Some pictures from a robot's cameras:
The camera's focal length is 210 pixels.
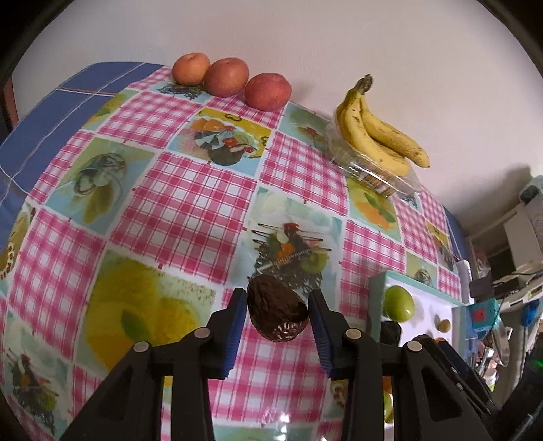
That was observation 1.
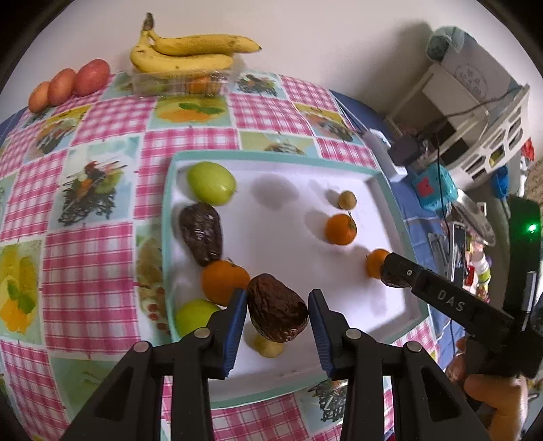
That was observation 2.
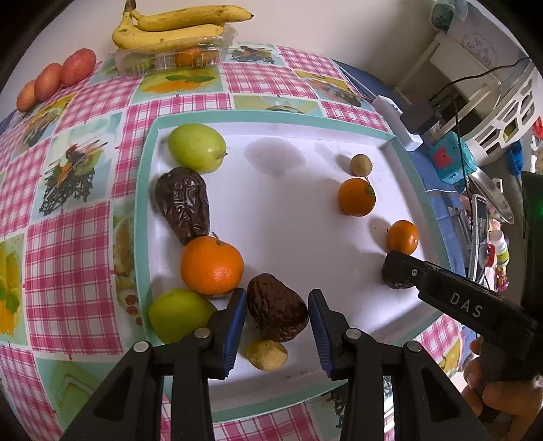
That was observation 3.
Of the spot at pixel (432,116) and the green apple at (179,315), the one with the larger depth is the spot at pixel (432,116).
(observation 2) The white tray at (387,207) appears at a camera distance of 28.0 centimetres.
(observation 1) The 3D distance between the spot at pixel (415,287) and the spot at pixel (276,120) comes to 34.5 centimetres.
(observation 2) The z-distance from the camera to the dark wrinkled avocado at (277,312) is 11.0 centimetres.
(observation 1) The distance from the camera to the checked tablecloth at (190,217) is 19.2 centimetres.
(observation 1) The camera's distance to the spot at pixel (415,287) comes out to 24.8 centimetres.
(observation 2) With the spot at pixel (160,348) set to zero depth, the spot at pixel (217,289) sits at 7.8 centimetres.
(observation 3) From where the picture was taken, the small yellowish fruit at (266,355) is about 11.5 centimetres away.
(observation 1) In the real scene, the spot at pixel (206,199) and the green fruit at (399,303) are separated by 24.5 centimetres, point to point.
